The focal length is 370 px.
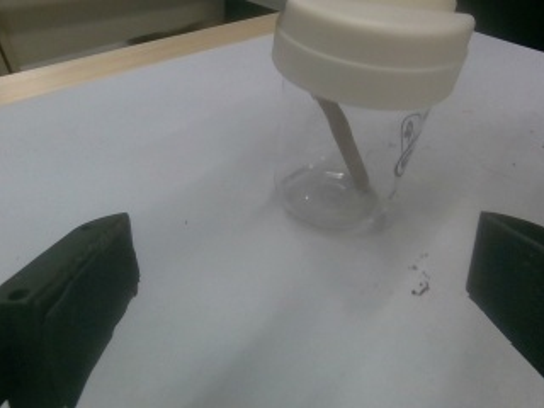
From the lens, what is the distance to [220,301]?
17.5cm

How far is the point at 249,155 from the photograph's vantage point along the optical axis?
25.8cm

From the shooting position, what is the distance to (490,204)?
0.792ft

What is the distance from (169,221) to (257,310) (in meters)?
0.074

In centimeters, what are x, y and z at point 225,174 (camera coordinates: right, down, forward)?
(-3.1, -2.0, 24.2)

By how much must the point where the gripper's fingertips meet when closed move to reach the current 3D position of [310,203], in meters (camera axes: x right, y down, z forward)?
(0.015, -0.008, 0.102)

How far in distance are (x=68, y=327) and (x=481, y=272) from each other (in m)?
0.088

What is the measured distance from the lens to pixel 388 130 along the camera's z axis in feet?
0.547

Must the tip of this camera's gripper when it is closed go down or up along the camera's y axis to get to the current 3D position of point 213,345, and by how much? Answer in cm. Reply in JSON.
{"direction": "down", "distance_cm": 5.4}

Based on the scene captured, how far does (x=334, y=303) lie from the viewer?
0.180m

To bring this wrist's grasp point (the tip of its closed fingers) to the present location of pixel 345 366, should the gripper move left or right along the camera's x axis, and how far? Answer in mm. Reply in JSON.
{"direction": "right", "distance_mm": 24}

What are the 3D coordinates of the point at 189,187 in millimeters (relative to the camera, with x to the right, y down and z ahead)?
(-52, -10, 229)

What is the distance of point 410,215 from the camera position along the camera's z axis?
0.229 m

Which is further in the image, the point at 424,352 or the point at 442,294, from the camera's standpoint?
the point at 442,294

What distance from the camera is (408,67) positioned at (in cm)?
13.5

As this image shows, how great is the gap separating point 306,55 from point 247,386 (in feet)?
0.437

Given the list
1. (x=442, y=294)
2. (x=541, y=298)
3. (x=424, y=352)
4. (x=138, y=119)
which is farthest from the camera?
(x=138, y=119)

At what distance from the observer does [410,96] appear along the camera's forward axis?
143 millimetres

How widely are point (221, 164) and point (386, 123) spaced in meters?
0.121

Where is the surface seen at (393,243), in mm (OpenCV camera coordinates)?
(69, 23, 211)

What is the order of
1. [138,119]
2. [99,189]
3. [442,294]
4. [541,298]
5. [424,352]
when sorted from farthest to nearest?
[138,119], [99,189], [442,294], [424,352], [541,298]

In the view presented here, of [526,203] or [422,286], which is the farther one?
[526,203]

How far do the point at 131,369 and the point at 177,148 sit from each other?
0.153m

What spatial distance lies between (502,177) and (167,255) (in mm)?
234

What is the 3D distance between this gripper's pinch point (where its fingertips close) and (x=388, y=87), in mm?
68

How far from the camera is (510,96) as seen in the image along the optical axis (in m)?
0.359
